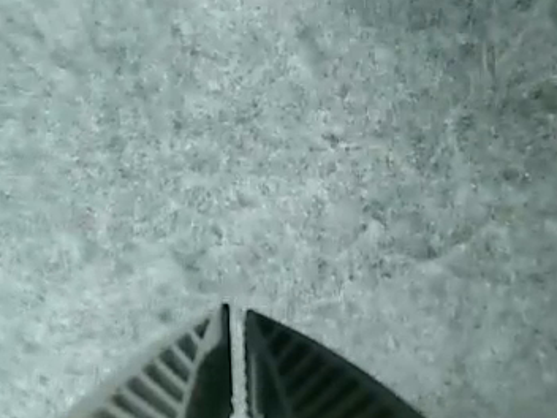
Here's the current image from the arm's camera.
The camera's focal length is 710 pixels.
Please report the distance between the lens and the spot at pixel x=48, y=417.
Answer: That's 0.250 meters.
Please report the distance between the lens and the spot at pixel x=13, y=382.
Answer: That's 0.248 meters.
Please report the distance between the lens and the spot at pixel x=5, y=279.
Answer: That's 0.241 meters.
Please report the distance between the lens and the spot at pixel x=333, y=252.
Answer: That's 0.234 meters.
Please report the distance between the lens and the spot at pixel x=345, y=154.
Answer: That's 0.229 meters.
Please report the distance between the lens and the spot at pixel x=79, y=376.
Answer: That's 0.246 meters.
